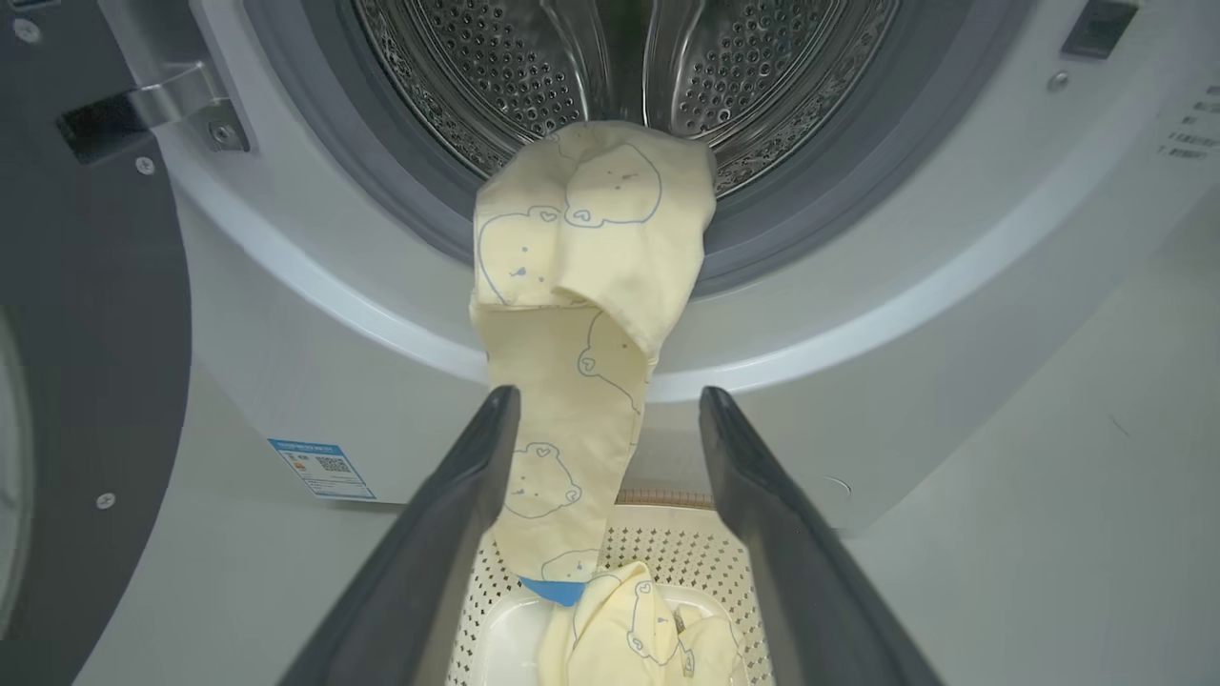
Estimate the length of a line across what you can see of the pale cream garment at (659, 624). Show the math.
Real size ≈ 15.7 cm
Edge pixels: (549, 624), (728, 624)
Apparent size = 728 − 549 = 179 px
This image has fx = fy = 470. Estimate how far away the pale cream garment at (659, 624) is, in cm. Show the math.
Depth = focal length × real size / apparent size = 470 × 15.7 / 179 = 41.2 cm
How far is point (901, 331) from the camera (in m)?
0.28
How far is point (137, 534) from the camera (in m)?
0.21
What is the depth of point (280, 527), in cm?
46.7
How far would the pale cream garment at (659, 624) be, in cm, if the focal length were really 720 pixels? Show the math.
Depth = focal length × real size / apparent size = 720 × 15.7 / 179 = 63.2 cm
